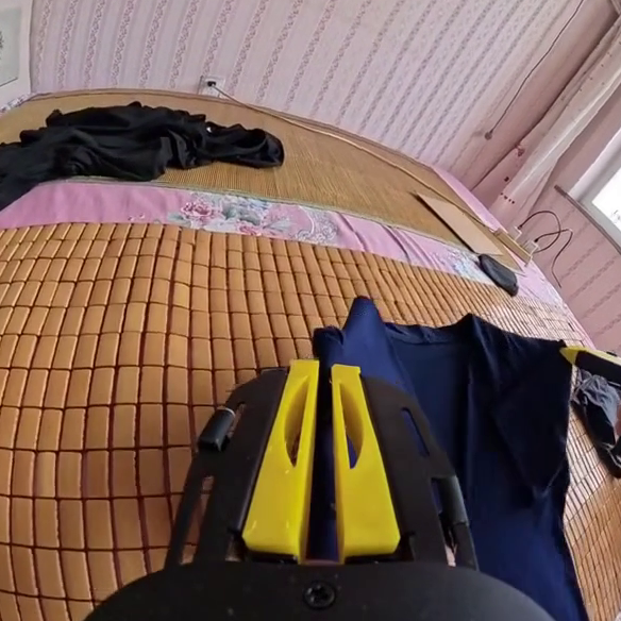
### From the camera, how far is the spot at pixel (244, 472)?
Around 7.0 cm

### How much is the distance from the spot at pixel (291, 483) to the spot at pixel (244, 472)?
Around 1.3 cm

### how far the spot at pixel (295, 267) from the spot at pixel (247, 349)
Around 16.8 cm

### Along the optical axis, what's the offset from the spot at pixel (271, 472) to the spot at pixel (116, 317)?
Around 20.8 cm

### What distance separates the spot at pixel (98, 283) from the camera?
Around 30.0 cm

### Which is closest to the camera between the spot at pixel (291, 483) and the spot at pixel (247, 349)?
The spot at pixel (291, 483)

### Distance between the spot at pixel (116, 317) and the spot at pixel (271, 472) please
Around 28.7 cm

